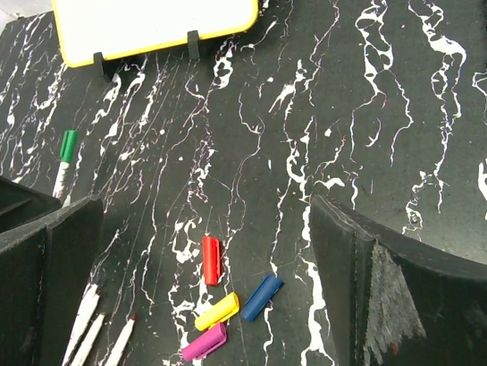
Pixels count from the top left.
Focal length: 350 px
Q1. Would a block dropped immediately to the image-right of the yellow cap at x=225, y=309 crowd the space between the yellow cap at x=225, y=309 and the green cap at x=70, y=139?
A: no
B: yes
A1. A

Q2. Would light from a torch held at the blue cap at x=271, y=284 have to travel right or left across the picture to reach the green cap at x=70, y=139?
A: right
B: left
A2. B

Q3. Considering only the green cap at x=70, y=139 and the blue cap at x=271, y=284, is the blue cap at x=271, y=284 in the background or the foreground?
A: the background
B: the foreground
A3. B

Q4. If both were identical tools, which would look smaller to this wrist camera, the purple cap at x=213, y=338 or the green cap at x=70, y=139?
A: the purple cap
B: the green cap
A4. B

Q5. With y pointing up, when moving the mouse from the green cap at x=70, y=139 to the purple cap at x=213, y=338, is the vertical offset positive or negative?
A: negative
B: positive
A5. A

